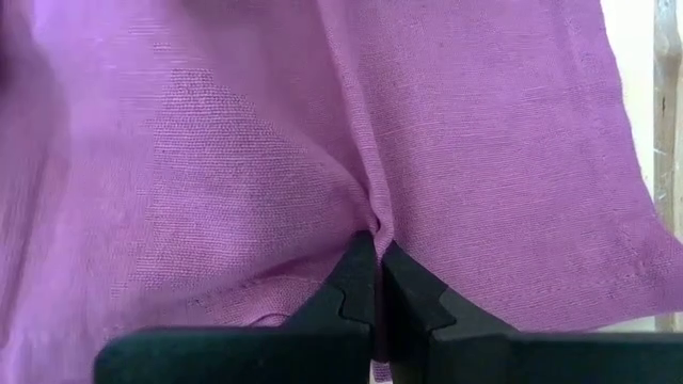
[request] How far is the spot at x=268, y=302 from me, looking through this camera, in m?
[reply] Its depth is about 0.113 meters.
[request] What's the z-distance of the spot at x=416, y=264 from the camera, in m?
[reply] It's roughly 0.085 meters from the lens.
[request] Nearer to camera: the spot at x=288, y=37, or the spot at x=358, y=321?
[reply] Closer: the spot at x=358, y=321
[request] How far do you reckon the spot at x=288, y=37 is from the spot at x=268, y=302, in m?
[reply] About 0.094 meters apart.
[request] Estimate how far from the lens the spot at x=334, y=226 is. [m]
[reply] Roughly 0.113 meters from the viewpoint.
